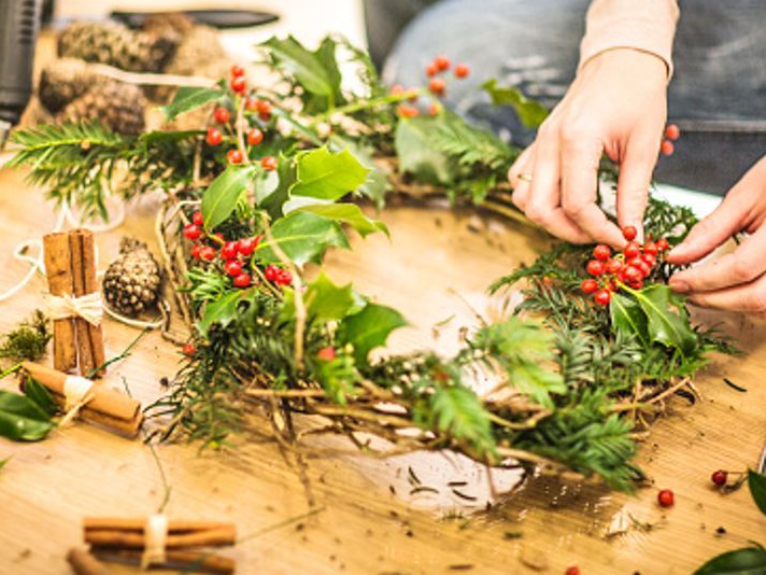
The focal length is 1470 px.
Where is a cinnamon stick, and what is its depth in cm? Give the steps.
Location: (60, 289)
Edges: (55, 233), (67, 370)
Size in the image = √((67 - 55)² + (370 - 233)²) = 138 px
Actual size ≈ 8.2 cm
Distance from the camera = focal length × actual size / size in the image = 1470 × 8.2 / 138 = 87.3 cm
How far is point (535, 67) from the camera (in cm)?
115.7
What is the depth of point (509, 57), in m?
1.17
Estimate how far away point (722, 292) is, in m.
0.92
